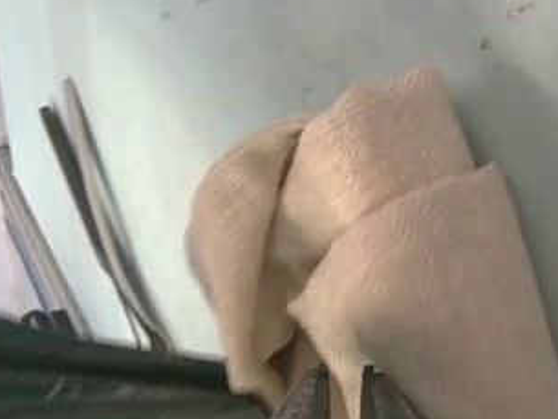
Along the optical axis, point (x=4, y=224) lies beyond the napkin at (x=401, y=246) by 64cm.
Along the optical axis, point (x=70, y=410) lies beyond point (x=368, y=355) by 2cm.
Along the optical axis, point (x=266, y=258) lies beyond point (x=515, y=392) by 4cm.
